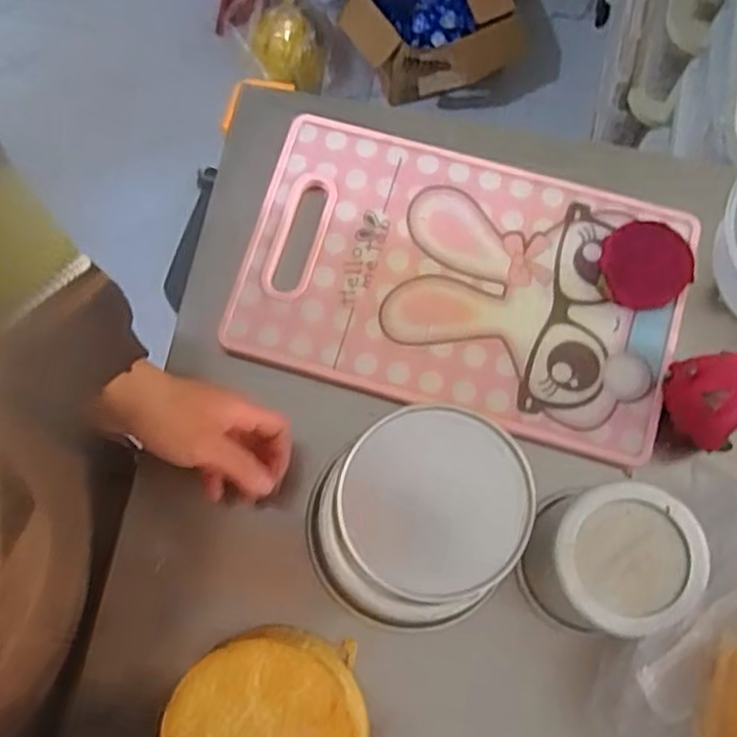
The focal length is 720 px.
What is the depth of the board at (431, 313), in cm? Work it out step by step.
Opposite edges: (252, 232), (672, 347)
Real size ≈ 36.5 cm
Size in pixels = √((672 - 252)² + (347 - 232)²) = 435 px
Distance from the camera = focal length · real size / size in pixels = 720 · 36.5 / 435 = 60.4 cm
